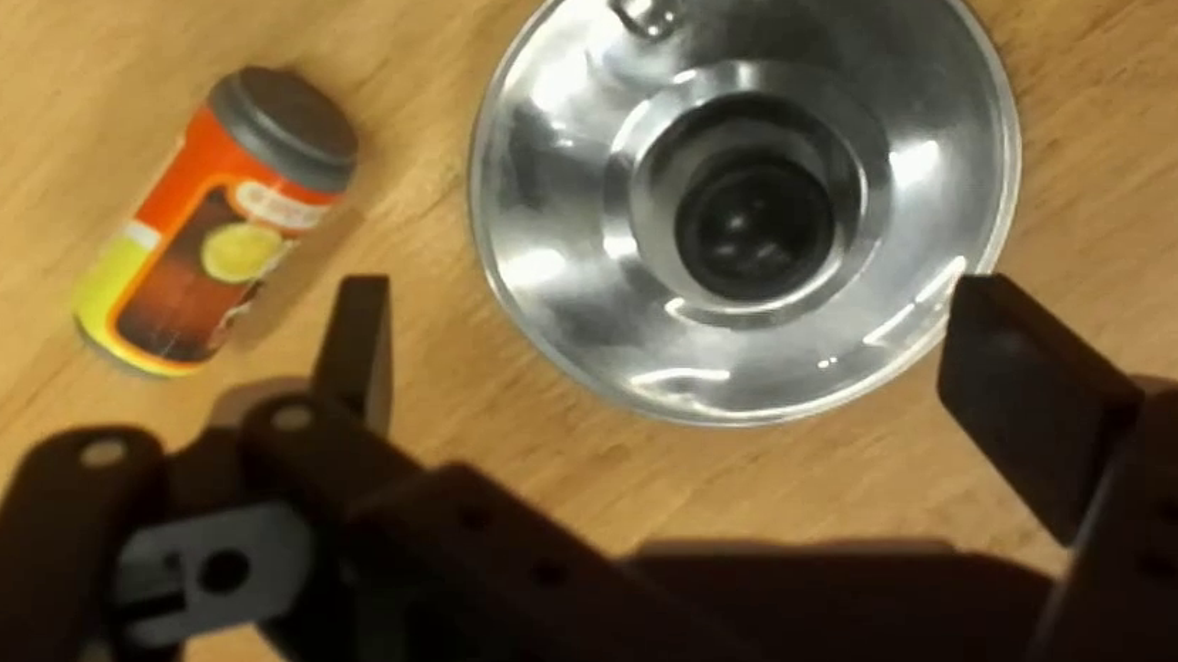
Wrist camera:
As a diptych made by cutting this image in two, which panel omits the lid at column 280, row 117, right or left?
right
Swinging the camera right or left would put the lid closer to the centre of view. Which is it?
left
